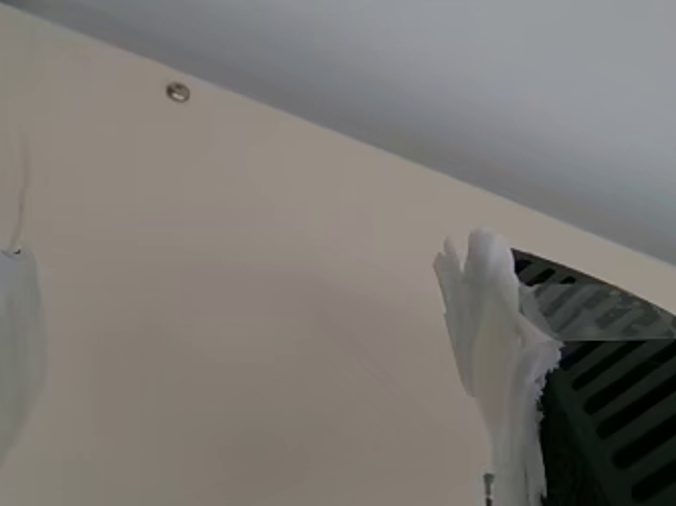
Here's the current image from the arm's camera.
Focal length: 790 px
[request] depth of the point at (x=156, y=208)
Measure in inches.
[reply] 15.8
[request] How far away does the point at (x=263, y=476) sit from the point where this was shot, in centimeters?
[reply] 33.9
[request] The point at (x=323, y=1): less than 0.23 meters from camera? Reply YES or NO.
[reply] NO
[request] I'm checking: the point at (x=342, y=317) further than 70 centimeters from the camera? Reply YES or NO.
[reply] NO
